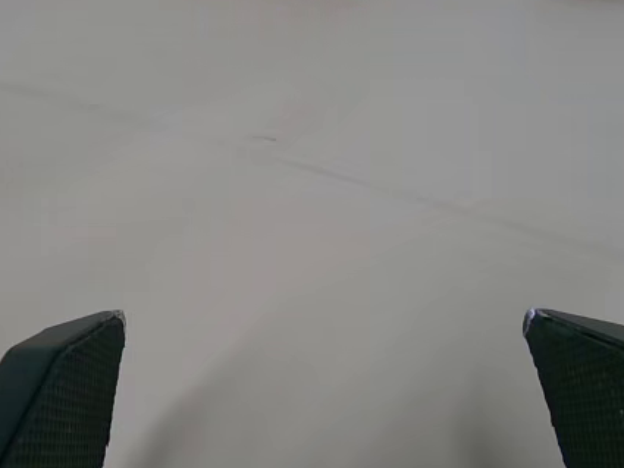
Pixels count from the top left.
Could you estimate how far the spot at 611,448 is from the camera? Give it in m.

0.079 metres.

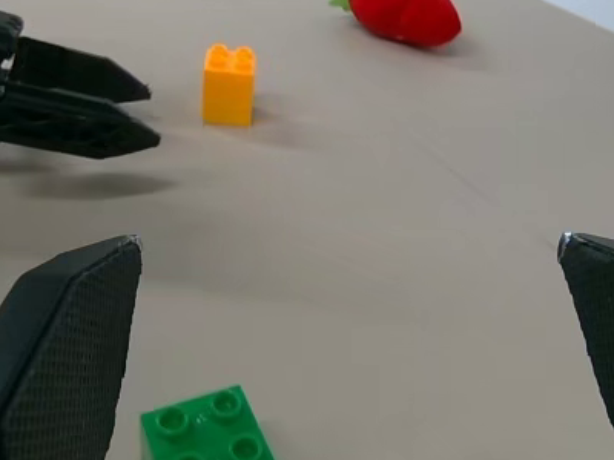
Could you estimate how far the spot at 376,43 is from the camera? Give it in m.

0.508 metres.

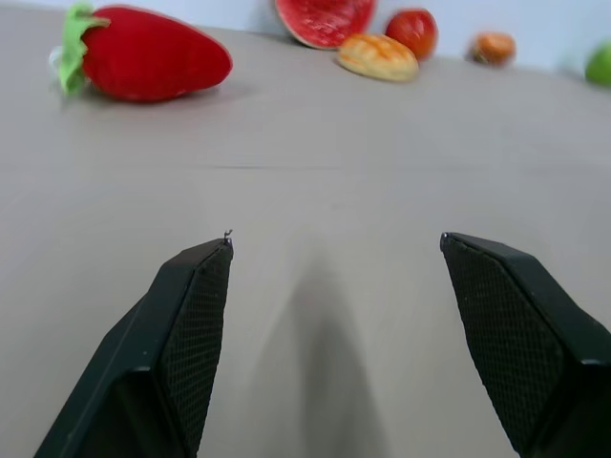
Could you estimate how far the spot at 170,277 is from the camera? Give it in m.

0.073 metres.

